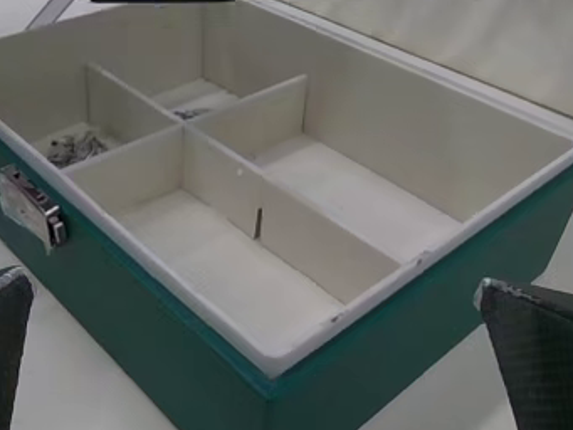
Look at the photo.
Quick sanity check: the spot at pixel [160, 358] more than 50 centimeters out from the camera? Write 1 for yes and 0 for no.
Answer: 0
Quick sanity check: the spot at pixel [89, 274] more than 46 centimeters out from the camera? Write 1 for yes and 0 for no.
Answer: 0
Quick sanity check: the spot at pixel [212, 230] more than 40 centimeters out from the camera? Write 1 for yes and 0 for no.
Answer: 0
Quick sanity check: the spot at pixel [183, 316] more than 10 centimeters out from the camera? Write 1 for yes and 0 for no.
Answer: 1
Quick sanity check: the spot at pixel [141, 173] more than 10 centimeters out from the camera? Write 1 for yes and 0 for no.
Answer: 1
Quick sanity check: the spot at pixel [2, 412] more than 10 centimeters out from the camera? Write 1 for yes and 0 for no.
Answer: 0
